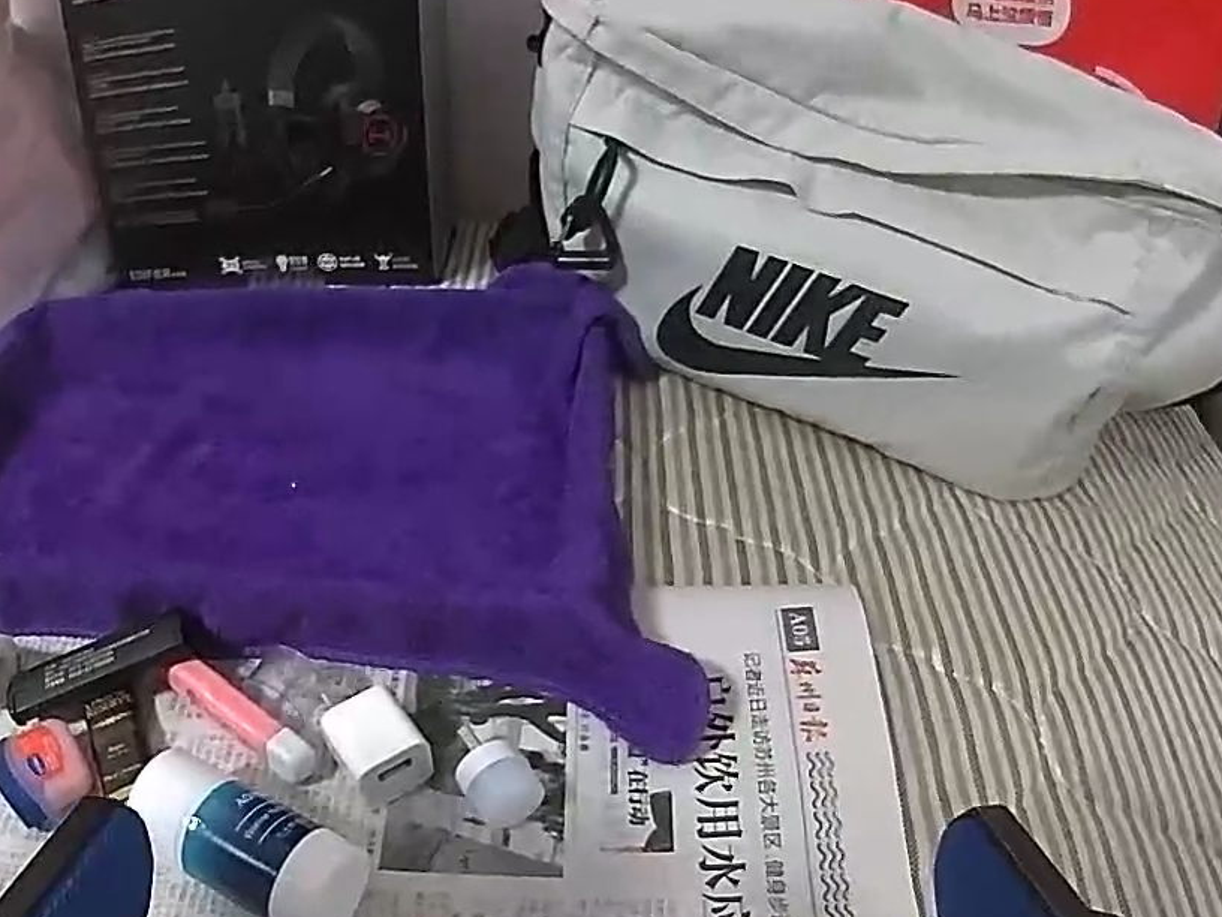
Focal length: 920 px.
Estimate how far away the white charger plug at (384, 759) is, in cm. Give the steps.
Physical size ~ 3.8 cm
Endpoints: (348, 700), (406, 794)
Size in the image = sqrt((406 - 348)**2 + (794 - 700)**2) = 110 px
Distance = focal length * physical size / size in the image = 920 * 3.8 / 110 = 31.8 cm
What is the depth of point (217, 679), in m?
0.318
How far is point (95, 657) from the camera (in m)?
0.315
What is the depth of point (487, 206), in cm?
59.4
